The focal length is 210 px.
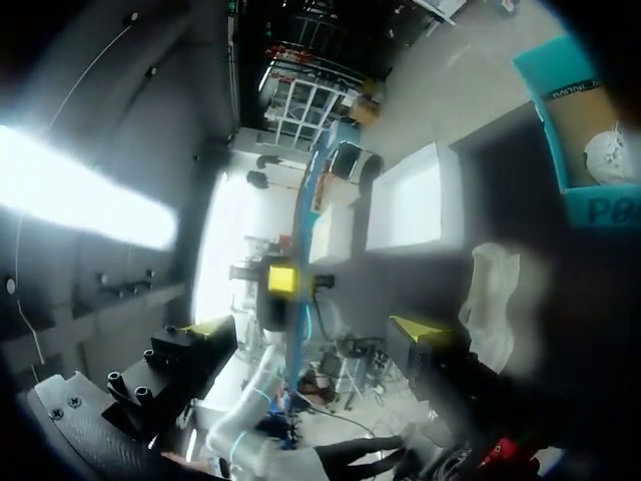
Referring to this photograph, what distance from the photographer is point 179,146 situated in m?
3.07

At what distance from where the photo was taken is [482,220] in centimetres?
39.3

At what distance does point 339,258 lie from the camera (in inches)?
46.43

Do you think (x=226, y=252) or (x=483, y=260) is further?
(x=226, y=252)

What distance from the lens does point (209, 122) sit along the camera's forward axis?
11.862ft

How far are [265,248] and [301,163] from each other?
11.916 ft

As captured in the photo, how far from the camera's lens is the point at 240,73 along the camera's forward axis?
294.7cm

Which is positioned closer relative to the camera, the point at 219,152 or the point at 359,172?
the point at 359,172

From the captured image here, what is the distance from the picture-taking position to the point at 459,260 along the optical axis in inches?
17.83

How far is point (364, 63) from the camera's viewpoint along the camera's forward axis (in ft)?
8.93

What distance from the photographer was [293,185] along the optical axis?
15.617ft

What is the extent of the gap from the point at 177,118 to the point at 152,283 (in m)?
3.06

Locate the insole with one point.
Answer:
[492,306]

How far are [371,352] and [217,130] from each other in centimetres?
510.6

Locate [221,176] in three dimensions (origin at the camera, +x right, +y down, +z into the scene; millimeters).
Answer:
(-2117, -1489, 4391)

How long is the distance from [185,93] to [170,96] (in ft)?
1.35

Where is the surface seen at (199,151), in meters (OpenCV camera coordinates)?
(-2.545, -2.004, 3.929)
